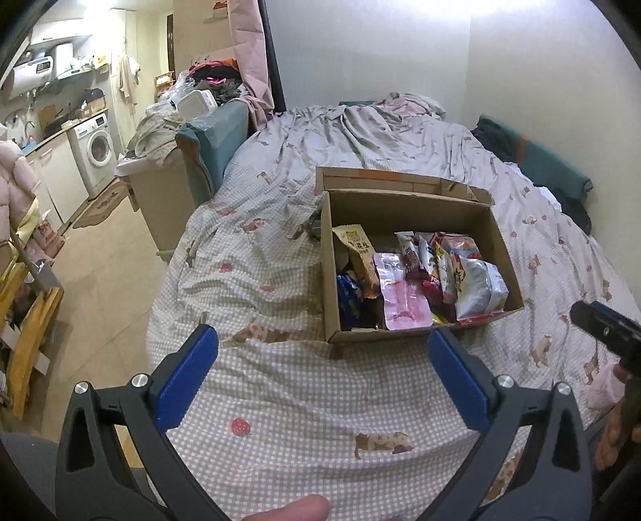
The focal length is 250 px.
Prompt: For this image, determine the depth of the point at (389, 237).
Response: 41.0 cm

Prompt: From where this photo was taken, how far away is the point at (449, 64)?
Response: 120.2 cm

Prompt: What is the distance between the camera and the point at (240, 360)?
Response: 27.4 cm

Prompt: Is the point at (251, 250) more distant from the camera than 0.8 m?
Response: No

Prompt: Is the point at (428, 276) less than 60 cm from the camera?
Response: Yes

